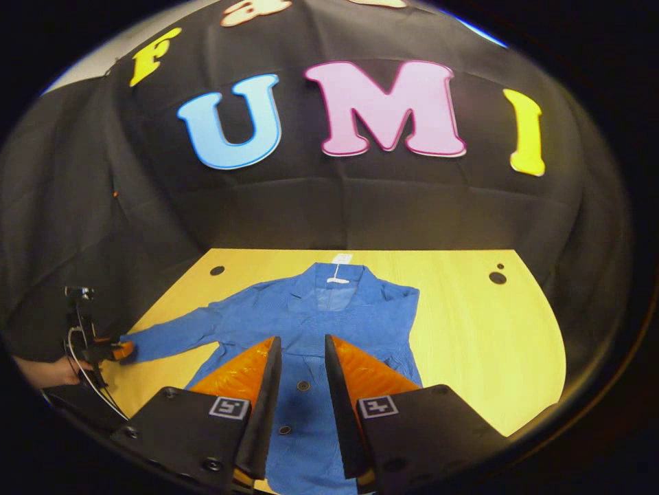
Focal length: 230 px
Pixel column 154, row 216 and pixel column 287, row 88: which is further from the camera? Pixel column 154, row 216 is further away.
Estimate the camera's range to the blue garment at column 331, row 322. The depth is 0.420 meters.
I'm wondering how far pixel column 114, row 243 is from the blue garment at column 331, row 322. Approximately 0.905 meters.
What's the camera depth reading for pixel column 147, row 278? Roughly 0.700 meters from the viewpoint.
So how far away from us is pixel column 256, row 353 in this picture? Close to 0.117 meters.
